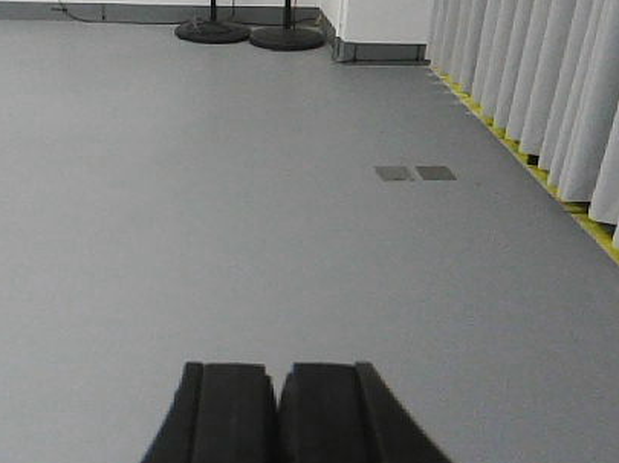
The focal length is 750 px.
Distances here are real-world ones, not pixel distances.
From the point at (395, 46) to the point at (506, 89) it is one hundred centimetres.
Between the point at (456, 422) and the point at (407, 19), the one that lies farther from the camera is the point at (407, 19).
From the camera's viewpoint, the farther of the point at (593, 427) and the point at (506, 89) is the point at (506, 89).
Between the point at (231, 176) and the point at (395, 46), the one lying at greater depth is the point at (395, 46).
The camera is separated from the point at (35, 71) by three hundred twenty-nine centimetres.
